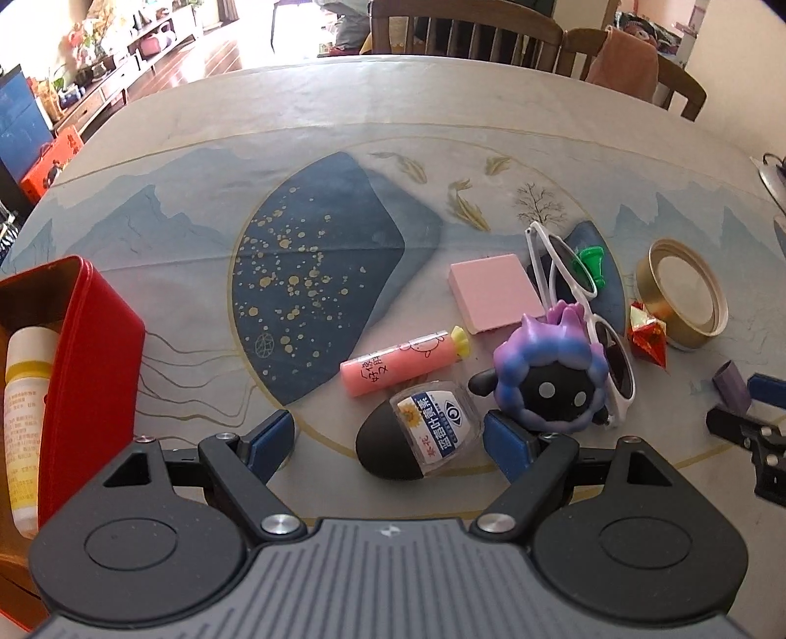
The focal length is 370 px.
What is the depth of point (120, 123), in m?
0.323
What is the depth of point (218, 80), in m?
0.351
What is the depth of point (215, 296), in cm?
19.6
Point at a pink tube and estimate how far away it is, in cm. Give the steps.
Pixel: (394, 364)
Edge pixels: (343, 381), (468, 341)
Span in the image = sqrt((468 - 343)^2 + (381 - 341)^2) = 131 px
Actual span: about 6.0 cm
Depth = focal length * actual span / span in the image = 370 * 6.0 / 131 = 16.9 cm
